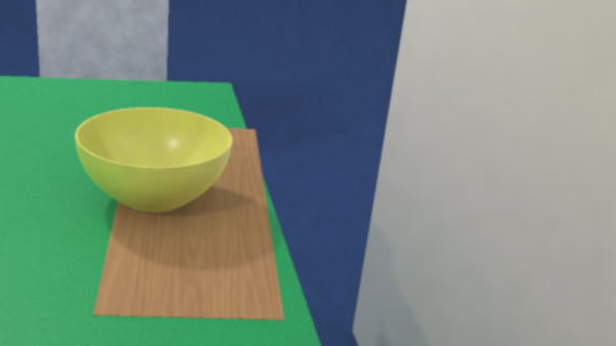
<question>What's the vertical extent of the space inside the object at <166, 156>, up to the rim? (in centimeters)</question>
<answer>9 centimeters</answer>
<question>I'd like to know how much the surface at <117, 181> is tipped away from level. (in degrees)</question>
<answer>72°</answer>
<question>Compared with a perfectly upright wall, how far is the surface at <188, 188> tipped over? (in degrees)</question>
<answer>26°</answer>
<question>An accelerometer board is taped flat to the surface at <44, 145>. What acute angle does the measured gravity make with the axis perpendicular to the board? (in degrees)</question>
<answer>0°</answer>
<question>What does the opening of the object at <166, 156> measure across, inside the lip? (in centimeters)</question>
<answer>20 centimeters</answer>
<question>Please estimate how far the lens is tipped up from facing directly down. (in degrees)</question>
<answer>65°</answer>
